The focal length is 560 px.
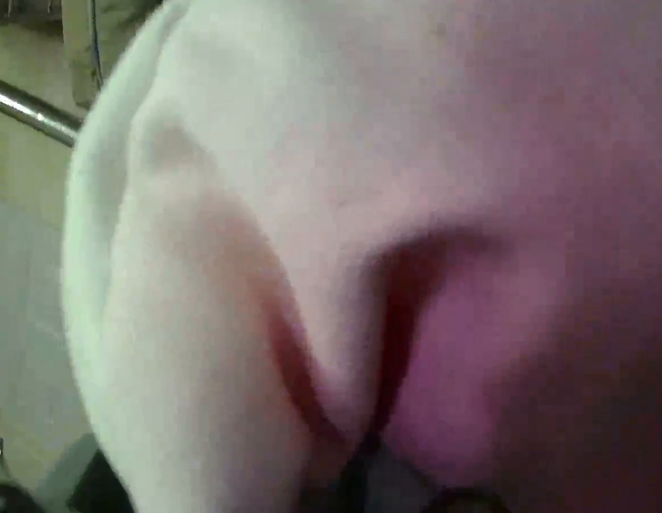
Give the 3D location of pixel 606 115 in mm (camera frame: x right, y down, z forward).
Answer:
(43, -22, 89)

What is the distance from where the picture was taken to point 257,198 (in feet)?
0.271

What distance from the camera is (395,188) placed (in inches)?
3.16

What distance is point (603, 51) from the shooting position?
87 millimetres

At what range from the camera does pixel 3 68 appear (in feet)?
3.292

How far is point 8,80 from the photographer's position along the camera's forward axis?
1.011 metres

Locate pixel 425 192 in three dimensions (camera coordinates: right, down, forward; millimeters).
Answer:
(14, -9, 81)

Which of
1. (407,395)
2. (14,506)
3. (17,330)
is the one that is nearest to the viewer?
(14,506)

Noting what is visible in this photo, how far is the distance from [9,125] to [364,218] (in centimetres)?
121.9

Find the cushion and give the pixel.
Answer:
(533,158)

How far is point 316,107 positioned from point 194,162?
20 millimetres

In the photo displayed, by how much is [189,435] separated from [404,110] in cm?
5.6

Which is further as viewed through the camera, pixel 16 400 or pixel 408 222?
pixel 16 400

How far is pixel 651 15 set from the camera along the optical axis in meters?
0.088

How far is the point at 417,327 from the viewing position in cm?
9.0

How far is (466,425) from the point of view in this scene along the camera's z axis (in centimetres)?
9.4

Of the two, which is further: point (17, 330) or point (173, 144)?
point (17, 330)
